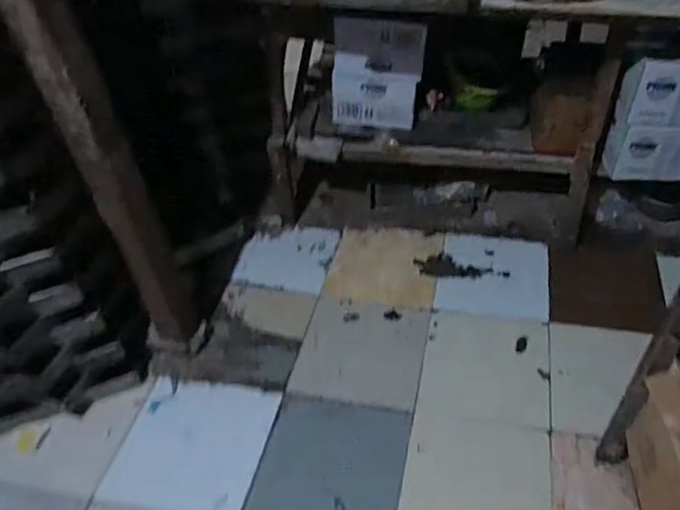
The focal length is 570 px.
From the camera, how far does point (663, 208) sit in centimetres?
214.6

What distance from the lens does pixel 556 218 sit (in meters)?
2.096

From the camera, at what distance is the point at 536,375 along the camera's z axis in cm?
171.0

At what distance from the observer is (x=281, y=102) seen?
2.172 meters

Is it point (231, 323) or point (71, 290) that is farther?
point (231, 323)

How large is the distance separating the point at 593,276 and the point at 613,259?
11.1 cm

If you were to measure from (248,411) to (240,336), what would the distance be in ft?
0.957

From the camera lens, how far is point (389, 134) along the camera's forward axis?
86.45 inches

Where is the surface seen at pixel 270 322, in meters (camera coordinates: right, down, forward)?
(-0.229, 0.230, 1.970)

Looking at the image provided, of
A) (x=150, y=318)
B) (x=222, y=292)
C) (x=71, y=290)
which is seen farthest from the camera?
(x=222, y=292)

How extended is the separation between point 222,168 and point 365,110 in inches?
34.79

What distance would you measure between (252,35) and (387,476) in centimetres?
190.7

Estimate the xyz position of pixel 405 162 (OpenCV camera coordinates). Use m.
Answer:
(0.265, -0.366, 2.257)

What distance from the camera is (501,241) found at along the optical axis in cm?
219.2

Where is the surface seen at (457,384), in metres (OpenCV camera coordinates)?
(0.371, 0.405, 1.740)

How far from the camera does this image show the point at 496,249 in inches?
85.75

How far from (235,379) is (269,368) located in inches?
4.38

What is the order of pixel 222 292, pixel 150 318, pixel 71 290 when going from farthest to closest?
1. pixel 222 292
2. pixel 150 318
3. pixel 71 290

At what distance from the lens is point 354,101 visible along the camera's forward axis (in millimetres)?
2192

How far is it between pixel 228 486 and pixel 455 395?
27.67 inches

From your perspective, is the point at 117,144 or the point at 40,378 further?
the point at 40,378

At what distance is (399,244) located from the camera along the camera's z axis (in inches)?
89.73

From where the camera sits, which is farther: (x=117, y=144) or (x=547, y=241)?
(x=547, y=241)
